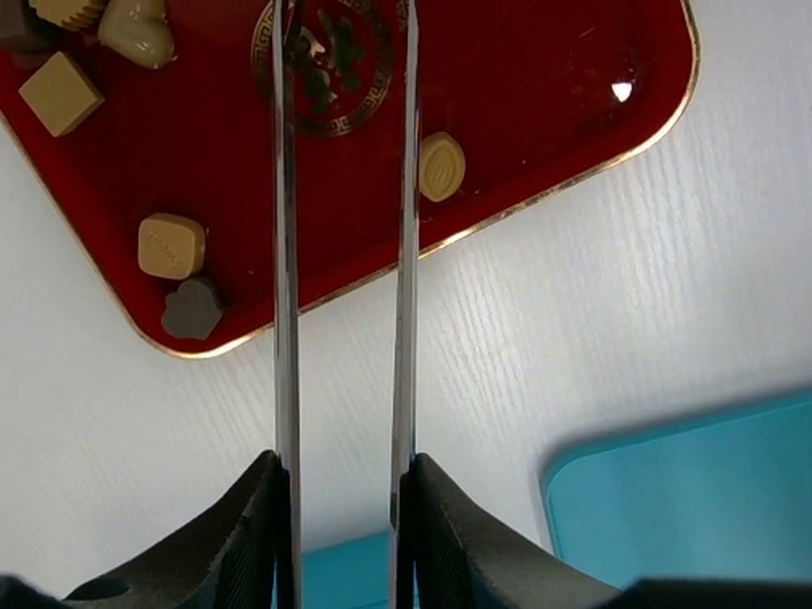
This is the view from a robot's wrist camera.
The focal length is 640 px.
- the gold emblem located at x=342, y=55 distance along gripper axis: 17 cm
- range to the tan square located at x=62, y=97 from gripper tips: 19 cm
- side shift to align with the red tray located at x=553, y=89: 8 cm to the right
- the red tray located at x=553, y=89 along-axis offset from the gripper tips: 16 cm
